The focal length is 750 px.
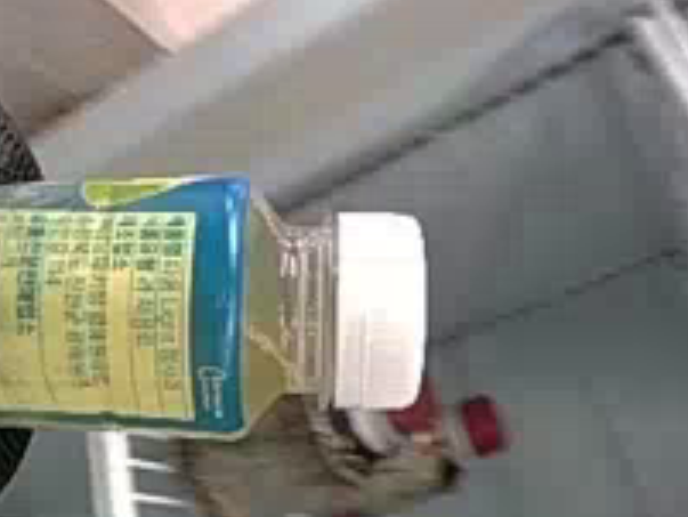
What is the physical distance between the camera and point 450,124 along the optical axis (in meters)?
0.371

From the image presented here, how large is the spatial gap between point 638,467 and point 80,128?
0.456 metres

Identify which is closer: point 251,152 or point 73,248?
point 73,248

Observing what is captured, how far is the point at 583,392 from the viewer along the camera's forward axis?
1.938ft

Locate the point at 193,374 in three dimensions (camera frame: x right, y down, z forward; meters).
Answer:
(-0.028, 0.022, 0.137)

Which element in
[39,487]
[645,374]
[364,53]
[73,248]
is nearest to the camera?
[73,248]

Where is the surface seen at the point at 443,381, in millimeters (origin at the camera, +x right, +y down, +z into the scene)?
(82, 105, 635)

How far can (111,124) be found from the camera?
334 millimetres

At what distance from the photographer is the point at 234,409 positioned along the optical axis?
0.141 m

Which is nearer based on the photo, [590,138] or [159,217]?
[159,217]

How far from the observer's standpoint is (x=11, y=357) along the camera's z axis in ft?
0.442

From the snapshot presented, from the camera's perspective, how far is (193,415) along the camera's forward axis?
0.141 metres

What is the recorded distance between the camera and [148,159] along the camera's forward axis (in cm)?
33.7

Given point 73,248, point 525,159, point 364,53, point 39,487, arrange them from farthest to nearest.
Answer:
point 39,487 → point 525,159 → point 364,53 → point 73,248

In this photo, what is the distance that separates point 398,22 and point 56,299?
21.1 centimetres

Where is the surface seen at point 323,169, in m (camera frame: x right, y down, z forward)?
(-0.011, -0.044, 0.376)

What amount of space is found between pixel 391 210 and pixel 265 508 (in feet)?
0.577

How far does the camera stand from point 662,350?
57.6 centimetres

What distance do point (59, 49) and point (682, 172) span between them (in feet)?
3.465

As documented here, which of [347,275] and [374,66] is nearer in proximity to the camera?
[347,275]

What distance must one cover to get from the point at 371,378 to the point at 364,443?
206mm

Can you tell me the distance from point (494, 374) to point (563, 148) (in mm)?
260

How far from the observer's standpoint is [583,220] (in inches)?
19.64
